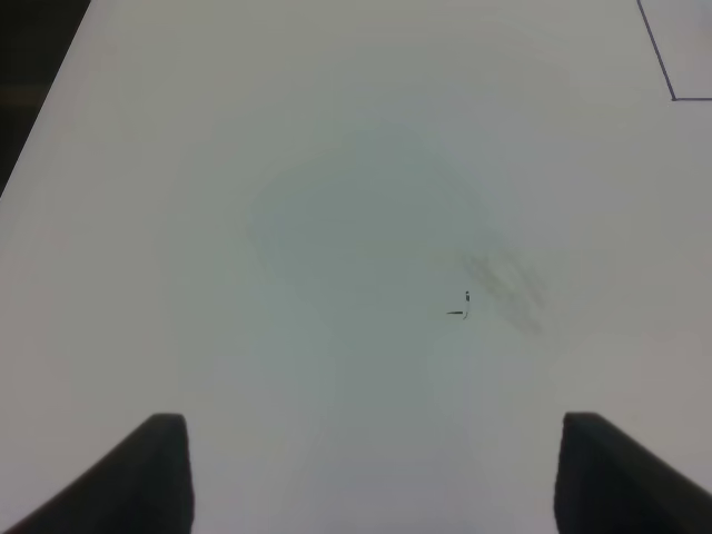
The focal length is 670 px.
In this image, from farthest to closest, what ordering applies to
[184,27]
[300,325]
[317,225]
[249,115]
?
1. [184,27]
2. [249,115]
3. [317,225]
4. [300,325]

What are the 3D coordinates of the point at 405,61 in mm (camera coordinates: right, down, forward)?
(34, -167, 540)

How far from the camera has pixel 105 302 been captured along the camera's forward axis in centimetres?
40.3

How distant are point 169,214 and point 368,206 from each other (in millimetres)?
131

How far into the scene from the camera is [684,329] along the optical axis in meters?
0.394

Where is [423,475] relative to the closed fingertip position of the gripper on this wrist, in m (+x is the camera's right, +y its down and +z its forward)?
(0.028, 0.074, 0.221)

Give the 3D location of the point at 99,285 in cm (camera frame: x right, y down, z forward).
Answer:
(-15.8, 0.9, 41.0)

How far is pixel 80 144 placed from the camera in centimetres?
48.2

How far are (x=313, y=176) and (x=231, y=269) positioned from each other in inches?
3.64

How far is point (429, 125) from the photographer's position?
49.5cm

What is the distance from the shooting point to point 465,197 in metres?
0.453

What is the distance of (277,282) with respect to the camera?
1.353 ft

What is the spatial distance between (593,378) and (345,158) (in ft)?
0.723

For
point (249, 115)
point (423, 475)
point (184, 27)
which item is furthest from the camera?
point (184, 27)

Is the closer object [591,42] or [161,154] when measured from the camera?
[161,154]

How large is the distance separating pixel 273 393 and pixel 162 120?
238mm

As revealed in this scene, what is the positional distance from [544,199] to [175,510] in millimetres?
382

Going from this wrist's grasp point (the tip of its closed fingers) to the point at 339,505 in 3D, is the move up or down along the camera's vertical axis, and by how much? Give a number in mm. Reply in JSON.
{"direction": "down", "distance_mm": 86}

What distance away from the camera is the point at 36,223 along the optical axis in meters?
0.439

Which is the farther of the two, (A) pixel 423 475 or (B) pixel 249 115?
(B) pixel 249 115

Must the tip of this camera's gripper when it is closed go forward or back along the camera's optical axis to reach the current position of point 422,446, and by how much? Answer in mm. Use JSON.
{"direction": "forward", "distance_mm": 230}

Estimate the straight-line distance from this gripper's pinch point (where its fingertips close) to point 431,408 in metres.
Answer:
0.248

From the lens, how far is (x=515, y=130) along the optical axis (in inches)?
19.34

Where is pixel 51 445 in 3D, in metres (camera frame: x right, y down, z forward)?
(-0.160, 0.090, 0.352)

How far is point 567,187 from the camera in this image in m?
0.459

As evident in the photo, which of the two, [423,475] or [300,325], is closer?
[423,475]

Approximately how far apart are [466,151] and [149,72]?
0.836 feet
